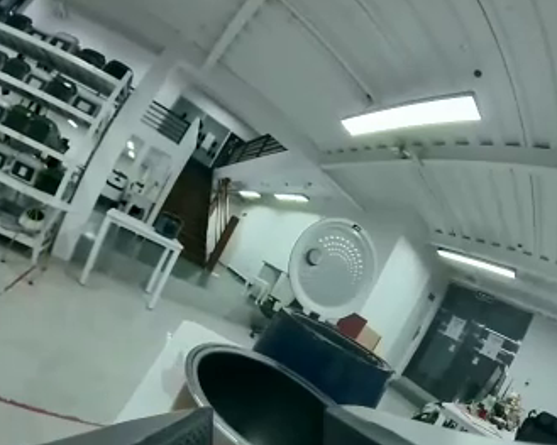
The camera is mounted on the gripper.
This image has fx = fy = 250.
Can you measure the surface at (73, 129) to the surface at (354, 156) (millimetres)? 3144 millimetres
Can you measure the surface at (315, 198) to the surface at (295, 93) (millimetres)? 2582 millimetres
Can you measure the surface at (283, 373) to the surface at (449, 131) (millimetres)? 2595 millimetres
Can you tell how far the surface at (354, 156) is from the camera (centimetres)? 326.7 centimetres
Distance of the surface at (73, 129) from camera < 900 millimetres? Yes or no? no
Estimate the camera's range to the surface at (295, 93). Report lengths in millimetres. 2926 millimetres
